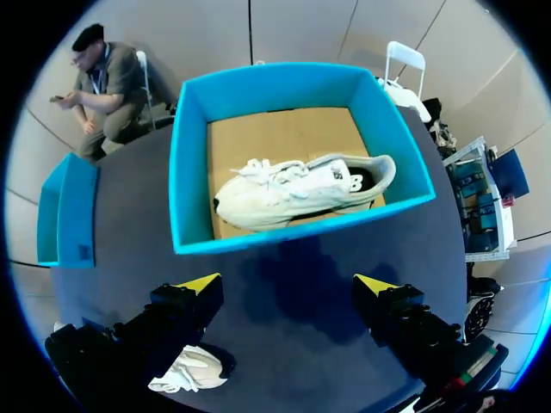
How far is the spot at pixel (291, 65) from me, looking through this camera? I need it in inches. Approximately 10.1 inches.
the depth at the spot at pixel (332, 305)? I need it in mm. I'd say 304 millimeters.
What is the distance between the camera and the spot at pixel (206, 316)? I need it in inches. It's about 3.0 inches away.
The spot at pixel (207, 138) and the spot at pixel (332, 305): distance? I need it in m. About 0.434 meters.
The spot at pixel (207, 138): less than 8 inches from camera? No
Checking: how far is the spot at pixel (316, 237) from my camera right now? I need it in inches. Estimated at 13.0 inches.
